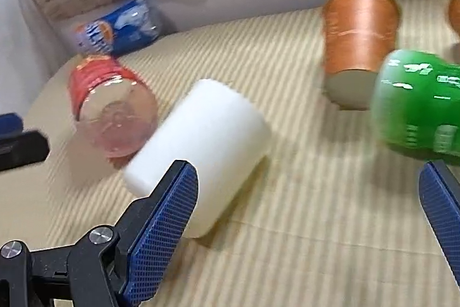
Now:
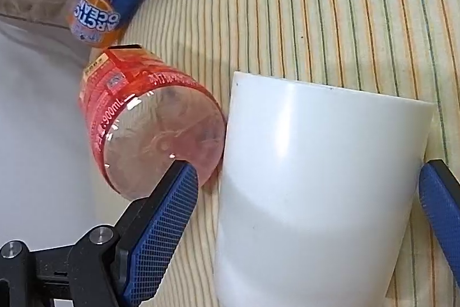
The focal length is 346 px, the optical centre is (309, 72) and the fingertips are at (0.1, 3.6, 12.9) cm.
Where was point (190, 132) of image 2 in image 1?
[136, 120]
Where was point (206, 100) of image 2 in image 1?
[153, 108]
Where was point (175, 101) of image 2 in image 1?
[140, 97]
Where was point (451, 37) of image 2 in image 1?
[292, 124]
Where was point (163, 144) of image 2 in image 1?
[117, 114]
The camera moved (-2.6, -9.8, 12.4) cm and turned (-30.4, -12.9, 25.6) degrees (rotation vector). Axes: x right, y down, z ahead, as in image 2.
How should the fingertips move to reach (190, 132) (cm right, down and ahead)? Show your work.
Same point in image 1: (136, 120)
Lens distortion: too large to triangulate
Depth ≈ 18.6 cm
Right of the camera ≈ -6.7 cm
Down from the camera ≈ 3.4 cm
From the fingertips = (right, down, depth) − fingertips = (-6.7, 3.4, 18.6) − (0.1, 3.6, 12.9) = (-6.8, -0.2, 5.7) cm
Between the fingers? no
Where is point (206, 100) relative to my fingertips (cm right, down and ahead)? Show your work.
Same point in image 1: (153, 108)
Lens distortion: too large to triangulate
Depth ≈ 18.9 cm
Right of the camera ≈ -5.8 cm
Down from the camera ≈ 1.6 cm
From the fingertips = (right, down, depth) − fingertips = (-5.8, 1.6, 18.9) − (0.1, 3.6, 12.9) = (-5.9, -2.0, 6.0) cm
Between the fingers? no
